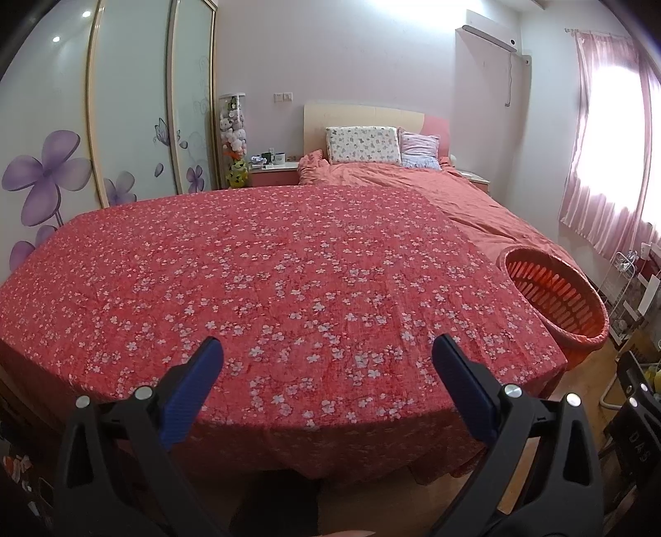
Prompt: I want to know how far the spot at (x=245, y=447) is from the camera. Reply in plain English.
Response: Close to 6.3 inches.

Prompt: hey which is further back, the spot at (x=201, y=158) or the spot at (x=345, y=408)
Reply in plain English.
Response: Farther: the spot at (x=201, y=158)

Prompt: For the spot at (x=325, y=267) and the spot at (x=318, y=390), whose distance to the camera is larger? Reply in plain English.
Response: The spot at (x=325, y=267) is more distant.

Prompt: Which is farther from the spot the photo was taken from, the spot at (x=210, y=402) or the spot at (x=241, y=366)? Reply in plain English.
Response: My answer is the spot at (x=241, y=366).

